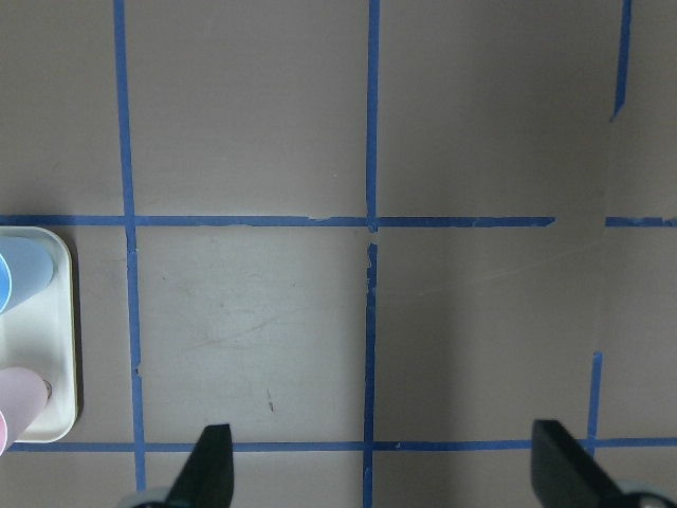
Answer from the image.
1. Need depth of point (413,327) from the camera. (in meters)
0.506 m
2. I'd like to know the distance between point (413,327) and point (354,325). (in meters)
0.060 m
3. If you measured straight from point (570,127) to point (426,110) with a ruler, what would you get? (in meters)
0.144 m
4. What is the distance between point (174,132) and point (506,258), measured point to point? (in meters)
0.351 m
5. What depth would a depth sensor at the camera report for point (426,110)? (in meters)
0.476 m
